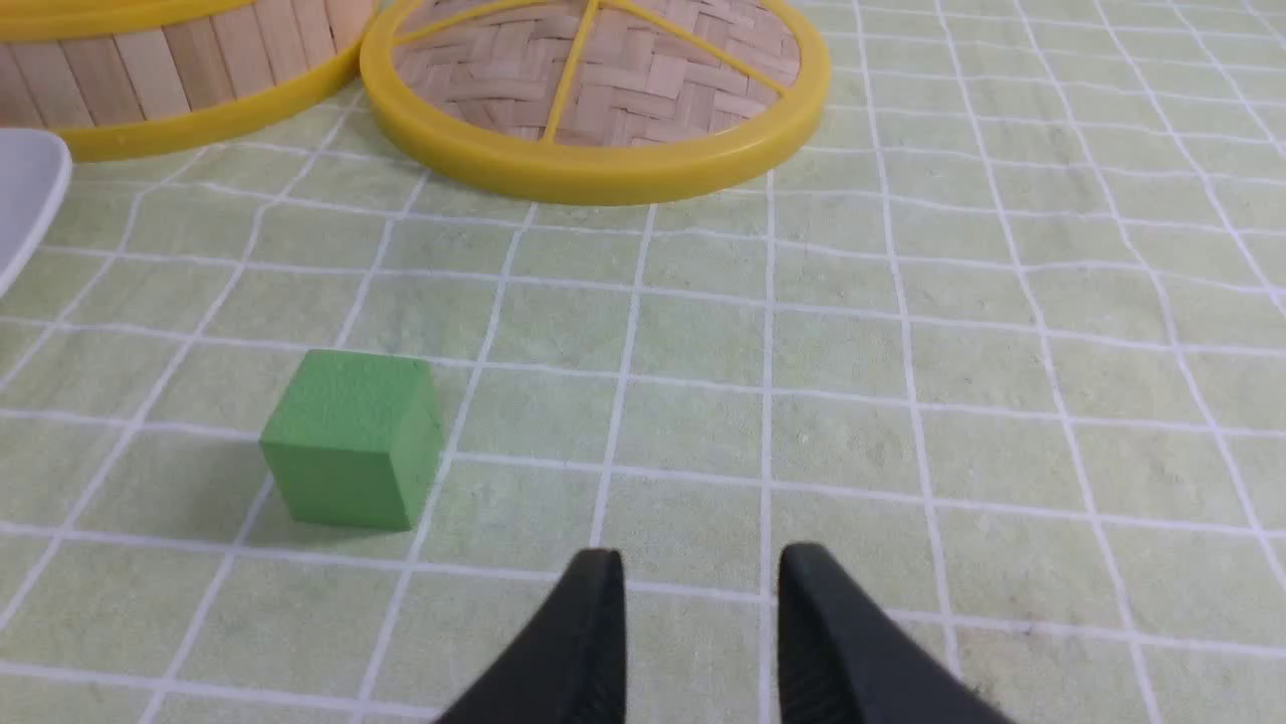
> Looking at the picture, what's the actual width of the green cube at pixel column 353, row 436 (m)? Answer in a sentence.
Edge to edge, the green cube at pixel column 353, row 436 spans 0.052 m.
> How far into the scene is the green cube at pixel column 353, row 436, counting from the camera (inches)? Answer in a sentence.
From where the picture was taken, the green cube at pixel column 353, row 436 is about 9.1 in away.
